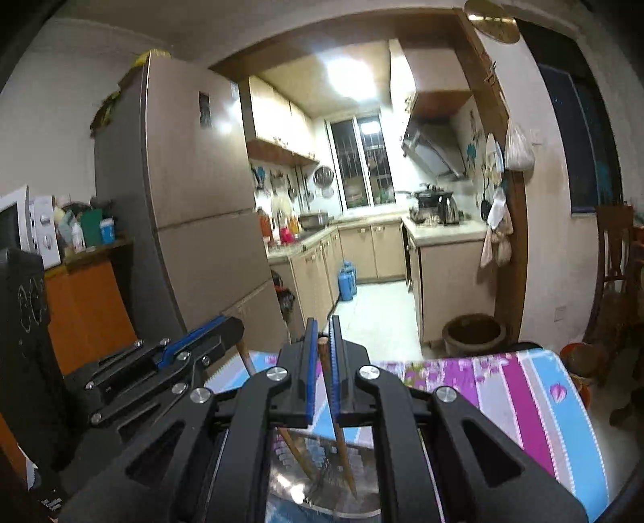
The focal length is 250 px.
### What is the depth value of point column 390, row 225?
2.77 meters

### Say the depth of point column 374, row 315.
2.25 meters

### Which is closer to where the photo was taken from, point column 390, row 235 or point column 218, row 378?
point column 218, row 378

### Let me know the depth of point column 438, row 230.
1.49 meters

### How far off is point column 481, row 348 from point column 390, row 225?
1.95 meters

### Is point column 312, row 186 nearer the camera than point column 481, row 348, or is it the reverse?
point column 481, row 348

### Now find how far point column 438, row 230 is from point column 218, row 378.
1.49 meters

